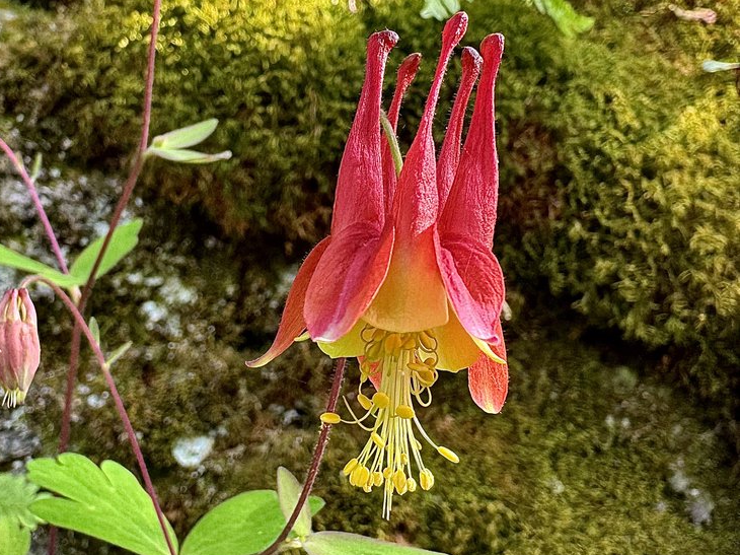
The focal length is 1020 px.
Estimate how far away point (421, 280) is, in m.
0.076
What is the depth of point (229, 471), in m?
0.133
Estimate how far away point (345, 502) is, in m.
0.127
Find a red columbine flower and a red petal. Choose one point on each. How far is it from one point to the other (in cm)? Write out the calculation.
Red columbine flower: pixel (411, 266), depth ~ 7.7 cm
Red petal: pixel (424, 150), depth ~ 7.8 cm
Offset across the image ~ 0.9 cm
Depth offset = 7.8 - 7.7 = 0.1 cm
Total distance = sqrt(offset across the image**2 + depth offset**2) = sqrt(0.9**2 + 0.1**2) = 0.9 cm
